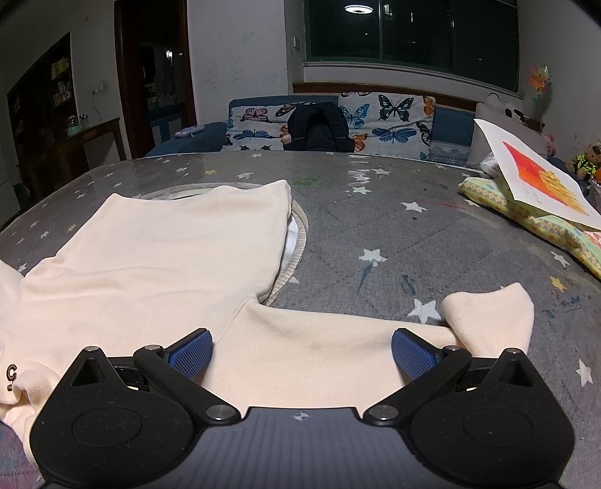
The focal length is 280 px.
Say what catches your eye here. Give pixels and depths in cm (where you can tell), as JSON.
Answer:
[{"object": "sweatshirt", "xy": [168, 255], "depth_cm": 23.0}, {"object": "pale corded ring", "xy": [299, 241]}, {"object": "patterned cushion", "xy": [526, 222], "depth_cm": 24.5}]

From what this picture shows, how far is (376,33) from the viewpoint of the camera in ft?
5.682

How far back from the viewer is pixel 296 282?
199 millimetres

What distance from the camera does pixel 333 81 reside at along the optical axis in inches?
76.62

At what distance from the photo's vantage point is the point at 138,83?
1.879 meters

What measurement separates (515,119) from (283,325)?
6.572 ft

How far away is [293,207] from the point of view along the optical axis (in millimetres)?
297

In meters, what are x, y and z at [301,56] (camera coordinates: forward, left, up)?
(1.860, 0.007, 1.724)

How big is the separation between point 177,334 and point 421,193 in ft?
1.031

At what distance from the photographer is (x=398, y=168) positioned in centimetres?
40.4

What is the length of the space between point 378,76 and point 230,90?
1.184 m

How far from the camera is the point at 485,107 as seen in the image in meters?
1.266

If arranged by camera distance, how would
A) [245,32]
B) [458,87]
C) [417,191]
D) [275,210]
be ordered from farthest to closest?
[458,87]
[245,32]
[417,191]
[275,210]

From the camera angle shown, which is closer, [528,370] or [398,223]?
[528,370]

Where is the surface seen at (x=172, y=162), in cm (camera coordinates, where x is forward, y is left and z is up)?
(50.5, 26.8, 20.7)

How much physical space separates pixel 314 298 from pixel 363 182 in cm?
22.4

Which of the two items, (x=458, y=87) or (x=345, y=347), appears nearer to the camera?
(x=345, y=347)

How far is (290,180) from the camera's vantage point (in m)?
0.363
